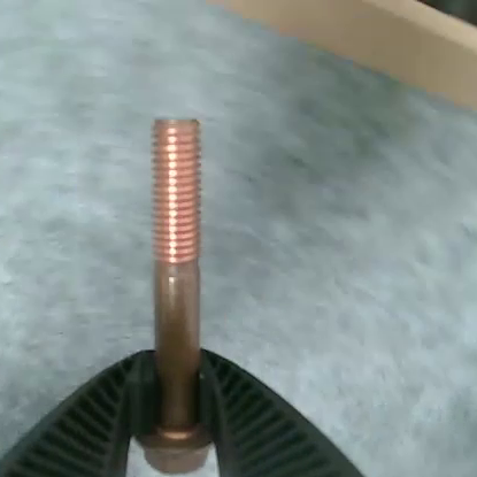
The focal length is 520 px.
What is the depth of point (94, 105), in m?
0.216
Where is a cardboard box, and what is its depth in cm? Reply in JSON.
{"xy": [427, 48], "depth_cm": 18.4}
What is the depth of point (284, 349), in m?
0.263
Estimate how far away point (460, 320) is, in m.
0.278
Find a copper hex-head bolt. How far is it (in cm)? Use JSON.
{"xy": [171, 448], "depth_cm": 11.9}
